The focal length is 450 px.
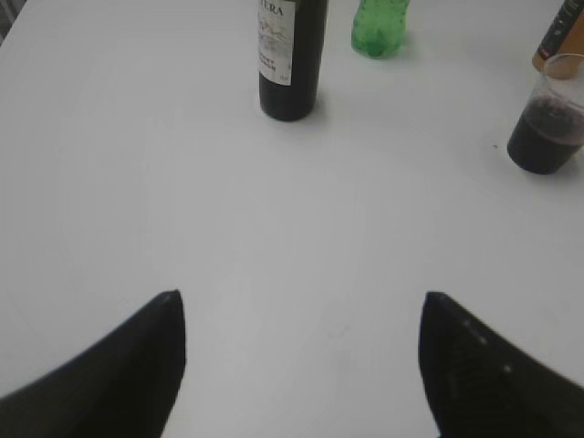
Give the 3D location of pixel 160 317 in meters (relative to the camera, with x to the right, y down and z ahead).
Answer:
(-0.030, 0.026, 0.102)

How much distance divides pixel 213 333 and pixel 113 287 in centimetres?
8.6

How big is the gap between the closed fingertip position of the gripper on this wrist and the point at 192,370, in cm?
21.8

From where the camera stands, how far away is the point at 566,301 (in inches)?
13.80

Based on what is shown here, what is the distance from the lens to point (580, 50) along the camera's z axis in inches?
18.94

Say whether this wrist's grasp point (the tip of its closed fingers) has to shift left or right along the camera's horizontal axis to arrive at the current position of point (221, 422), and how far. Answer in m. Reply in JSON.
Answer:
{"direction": "left", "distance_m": 0.048}

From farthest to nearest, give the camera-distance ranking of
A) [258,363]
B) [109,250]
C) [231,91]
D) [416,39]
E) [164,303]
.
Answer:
1. [416,39]
2. [231,91]
3. [109,250]
4. [258,363]
5. [164,303]

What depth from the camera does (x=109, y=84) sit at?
48.2cm

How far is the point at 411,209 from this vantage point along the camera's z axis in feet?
1.304

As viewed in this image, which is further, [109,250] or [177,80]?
[177,80]

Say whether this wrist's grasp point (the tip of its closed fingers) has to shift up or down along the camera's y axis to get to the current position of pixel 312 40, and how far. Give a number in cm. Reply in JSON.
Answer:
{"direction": "up", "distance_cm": 17.3}

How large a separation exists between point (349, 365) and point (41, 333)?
0.718 ft

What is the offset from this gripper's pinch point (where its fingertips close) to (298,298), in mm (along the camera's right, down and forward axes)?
(3, 41, 222)

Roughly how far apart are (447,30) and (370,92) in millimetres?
165

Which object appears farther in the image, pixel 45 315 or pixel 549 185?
pixel 549 185

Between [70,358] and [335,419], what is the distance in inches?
7.23

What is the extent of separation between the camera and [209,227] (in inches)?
14.88

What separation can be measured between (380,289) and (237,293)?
110 millimetres

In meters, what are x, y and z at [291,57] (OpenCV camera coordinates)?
(0.000, -0.129, 0.397)

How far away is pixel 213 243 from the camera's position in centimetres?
36.9

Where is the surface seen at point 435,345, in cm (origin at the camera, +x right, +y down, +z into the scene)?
(3.4, 3.3, 10.6)

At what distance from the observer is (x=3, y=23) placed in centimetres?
130.5

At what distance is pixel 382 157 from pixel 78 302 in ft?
0.952

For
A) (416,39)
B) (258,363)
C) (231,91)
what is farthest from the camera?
(416,39)

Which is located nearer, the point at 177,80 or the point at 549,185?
the point at 549,185

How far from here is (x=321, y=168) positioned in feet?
1.387

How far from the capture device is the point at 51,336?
0.319 metres
